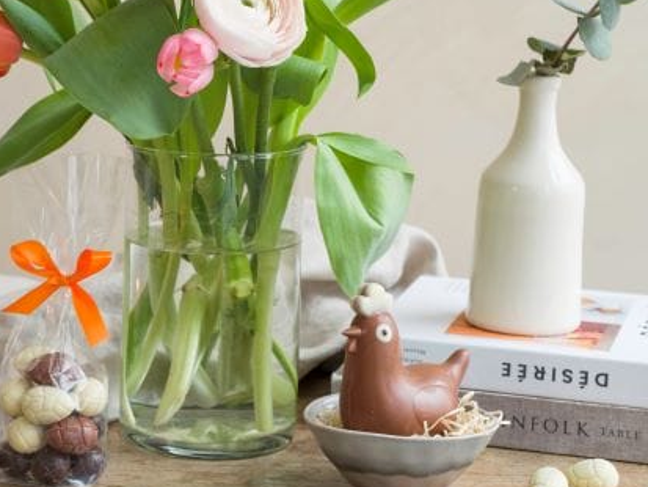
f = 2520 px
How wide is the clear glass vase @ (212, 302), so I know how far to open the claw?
about 0.11 m
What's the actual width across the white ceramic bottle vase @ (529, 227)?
about 0.07 m
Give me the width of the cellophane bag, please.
about 0.07 m
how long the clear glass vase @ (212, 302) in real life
about 0.20 m
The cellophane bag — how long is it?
about 0.21 m
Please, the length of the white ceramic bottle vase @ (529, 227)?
about 0.17 m
